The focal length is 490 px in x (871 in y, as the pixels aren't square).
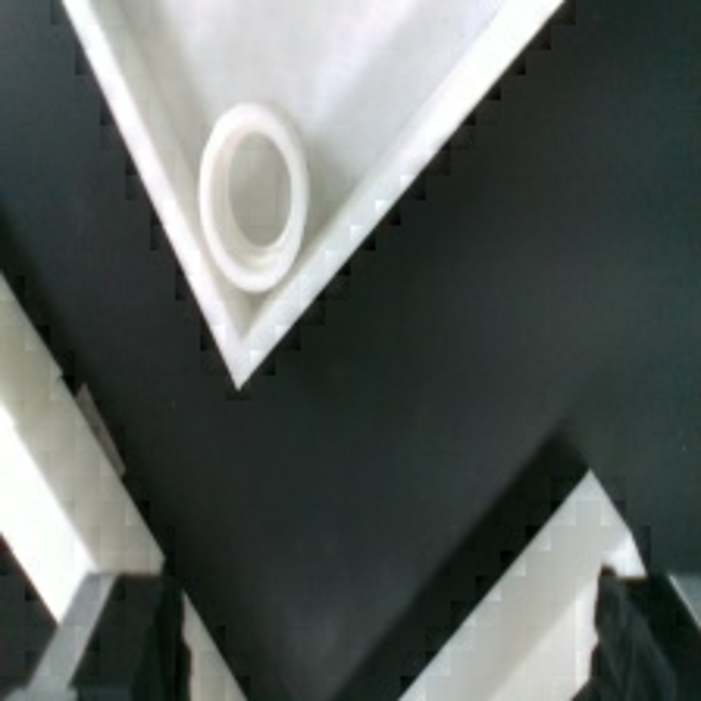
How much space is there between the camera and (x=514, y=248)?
0.186m

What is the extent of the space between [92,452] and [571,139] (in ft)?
0.602

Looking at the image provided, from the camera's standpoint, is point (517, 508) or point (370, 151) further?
point (517, 508)

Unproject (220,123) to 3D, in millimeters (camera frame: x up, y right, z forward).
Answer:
(37, -40, 147)

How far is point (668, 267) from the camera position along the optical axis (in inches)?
7.51

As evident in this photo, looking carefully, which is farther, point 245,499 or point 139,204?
point 245,499

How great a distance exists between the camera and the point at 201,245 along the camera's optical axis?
0.157 meters

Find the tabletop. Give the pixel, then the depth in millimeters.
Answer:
(439, 330), 190 millimeters

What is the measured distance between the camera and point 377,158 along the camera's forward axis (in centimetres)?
17.6

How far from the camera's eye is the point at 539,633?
18.5 centimetres

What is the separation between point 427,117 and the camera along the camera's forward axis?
150mm

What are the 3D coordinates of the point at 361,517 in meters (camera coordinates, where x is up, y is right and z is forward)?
(-0.040, 0.002, 0.203)

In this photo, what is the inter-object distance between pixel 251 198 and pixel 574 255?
121mm

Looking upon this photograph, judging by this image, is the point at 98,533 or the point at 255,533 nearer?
the point at 98,533

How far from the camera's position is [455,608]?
0.211 metres

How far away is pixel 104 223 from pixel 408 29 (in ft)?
0.376

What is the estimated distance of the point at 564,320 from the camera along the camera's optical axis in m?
0.192

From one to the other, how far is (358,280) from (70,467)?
10.8 centimetres
